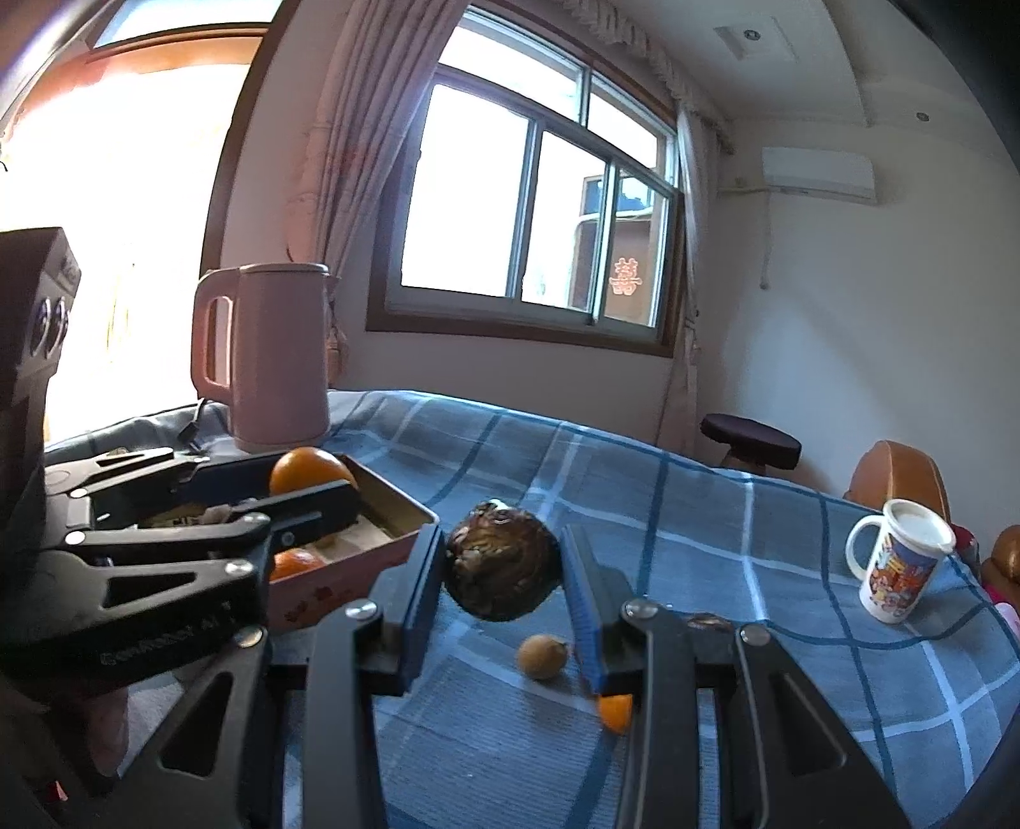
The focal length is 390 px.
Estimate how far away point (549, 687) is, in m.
0.180
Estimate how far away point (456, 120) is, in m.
1.133
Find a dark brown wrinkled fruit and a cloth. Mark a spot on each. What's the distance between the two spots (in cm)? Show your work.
Dark brown wrinkled fruit: pixel (504, 568), depth ≈ 11.0 cm
Cloth: pixel (486, 747), depth ≈ 14.0 cm
Offset across the image ≈ 10.7 cm
Depth offset = 14.0 - 11.0 = 3.0 cm
Total distance = √(offset across the image² + depth offset²) = √(10.7² + 3.0²) = 11.1 cm
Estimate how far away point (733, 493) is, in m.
0.361
